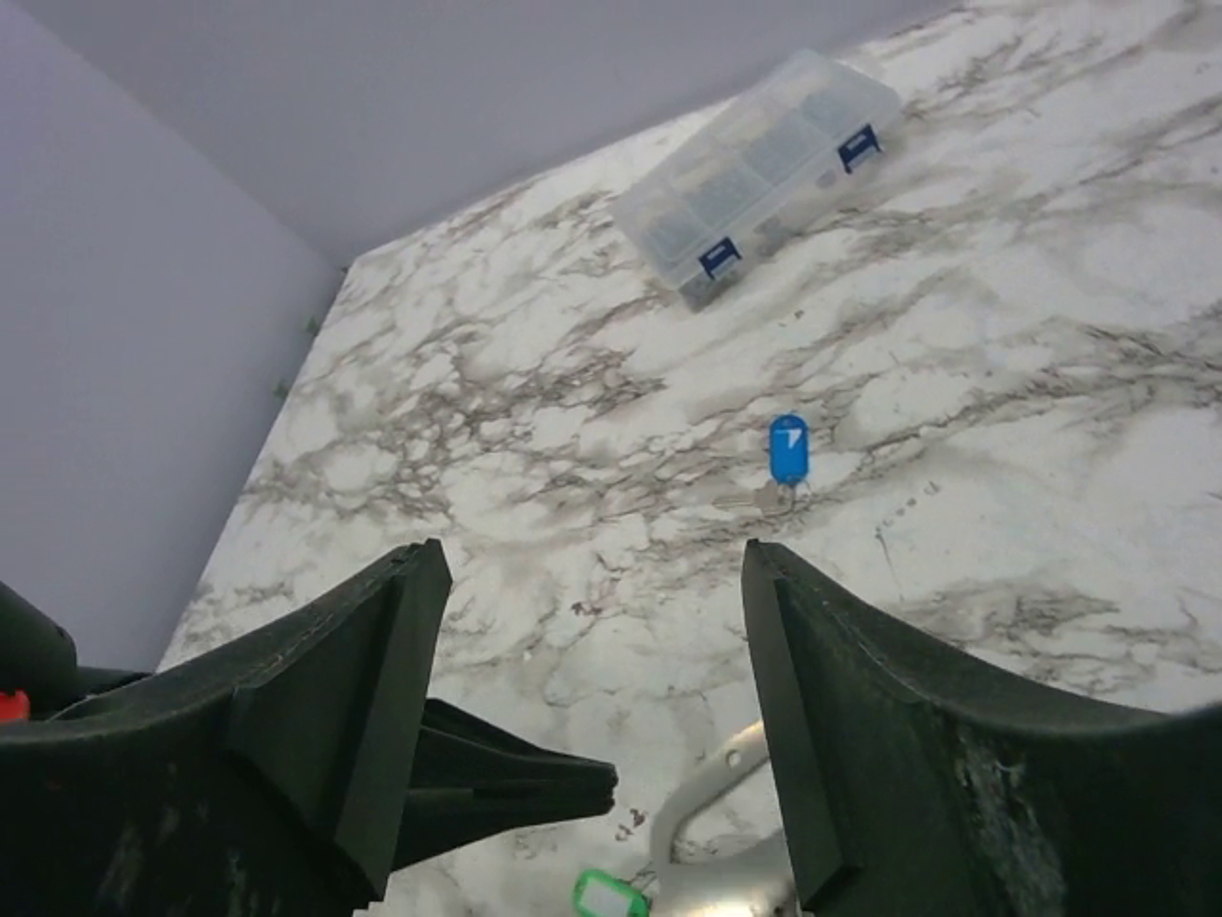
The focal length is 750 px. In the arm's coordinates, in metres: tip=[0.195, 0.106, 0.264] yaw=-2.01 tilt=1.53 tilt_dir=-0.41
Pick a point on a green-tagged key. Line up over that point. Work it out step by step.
Green-tagged key: pixel (608, 889)
Where the gripper would land: (923, 810)
Gap right in the image ≈ -0.162 m
Gap up in the image ≈ -0.018 m
Image right, in the arm's axes = (cos(yaw), sin(yaw)) = (cos(-2.01), sin(-2.01)) = (-0.425, -0.905)
Image up, in the arm's axes = (-sin(yaw), cos(yaw)) = (0.905, -0.425)
Move = gap right × image right + gap up × image up = -0.162 × (-0.425, -0.905) + (-0.018) × (0.905, -0.425) = (0.053, 0.154) m
New position = tip + move = (0.195, 0.106) + (0.053, 0.154) = (0.248, 0.260) m
Length of the move = √(0.053² + 0.154²) = 0.163 m
Lined up to begin with (within 0.02 m)? 0.163 ≥ 0.02, so no
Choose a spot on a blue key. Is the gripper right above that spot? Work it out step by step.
Blue key: pixel (787, 434)
Where the gripper would land: (923, 810)
Gap right in the image ≈ -0.027 m
Gap up in the image ≈ 0.214 m
Image right, in the arm's axes = (cos(yaw), sin(yaw)) = (cos(-2.01), sin(-2.01)) = (-0.425, -0.905)
Image up, in the arm's axes = (-sin(yaw), cos(yaw)) = (0.905, -0.425)
Move = gap right × image right + gap up × image up = -0.027 × (-0.425, -0.905) + 0.214 × (0.905, -0.425) = (0.205, -0.067) m
New position = tip + move = (0.195, 0.106) + (0.205, -0.067) = (0.400, 0.039) m
Length of the move = √(0.205² + (-0.067)²) = 0.216 m
Lined up (within 0.02 m)? 0.216 ≥ 0.02, so no
